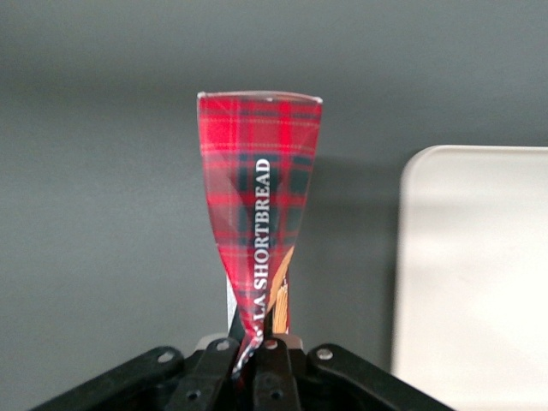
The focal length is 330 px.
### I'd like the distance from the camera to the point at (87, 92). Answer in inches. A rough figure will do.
About 11 in

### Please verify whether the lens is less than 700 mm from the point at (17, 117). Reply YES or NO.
YES

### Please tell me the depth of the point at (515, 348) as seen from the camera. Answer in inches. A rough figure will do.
About 13 in

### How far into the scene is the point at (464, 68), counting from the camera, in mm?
About 298 mm

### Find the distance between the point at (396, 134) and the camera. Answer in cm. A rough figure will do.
About 30 cm

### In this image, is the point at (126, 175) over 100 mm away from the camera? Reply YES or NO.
YES

